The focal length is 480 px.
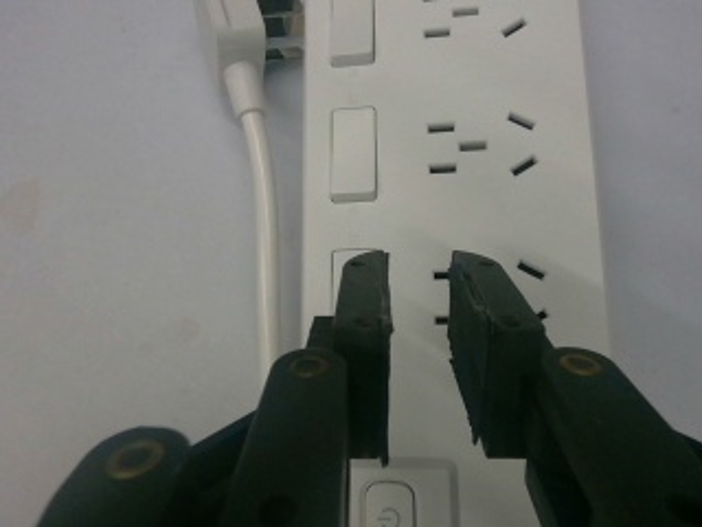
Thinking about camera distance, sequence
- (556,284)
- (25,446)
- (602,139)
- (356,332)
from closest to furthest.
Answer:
(356,332) → (556,284) → (602,139) → (25,446)

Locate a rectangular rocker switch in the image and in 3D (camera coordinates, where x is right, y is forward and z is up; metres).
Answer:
(352, 154), at (0.001, 0.145, 0.033)

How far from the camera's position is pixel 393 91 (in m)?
0.146

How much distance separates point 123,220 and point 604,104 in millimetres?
177

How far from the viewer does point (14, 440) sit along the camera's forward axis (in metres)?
0.178

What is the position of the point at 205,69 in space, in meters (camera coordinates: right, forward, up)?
(-0.056, 0.187, 0.075)

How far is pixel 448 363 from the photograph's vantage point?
0.132 m

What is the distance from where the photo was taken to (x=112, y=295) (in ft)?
0.588

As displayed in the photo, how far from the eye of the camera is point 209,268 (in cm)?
17.4

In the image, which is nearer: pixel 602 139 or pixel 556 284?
pixel 556 284

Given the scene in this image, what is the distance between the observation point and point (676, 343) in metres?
0.142

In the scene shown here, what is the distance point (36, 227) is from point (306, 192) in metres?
0.116

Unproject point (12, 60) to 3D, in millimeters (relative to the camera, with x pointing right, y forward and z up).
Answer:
(-141, 205, 85)

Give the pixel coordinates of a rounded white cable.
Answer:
(262, 198)

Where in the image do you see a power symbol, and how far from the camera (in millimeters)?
(395, 503), 127 millimeters

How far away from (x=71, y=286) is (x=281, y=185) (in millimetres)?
88

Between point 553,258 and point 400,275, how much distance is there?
43 millimetres

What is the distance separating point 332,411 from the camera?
0.204ft

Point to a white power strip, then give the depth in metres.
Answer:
(461, 165), 0.138 metres

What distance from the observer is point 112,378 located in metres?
0.174

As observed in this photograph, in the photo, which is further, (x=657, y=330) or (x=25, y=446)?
(x=25, y=446)
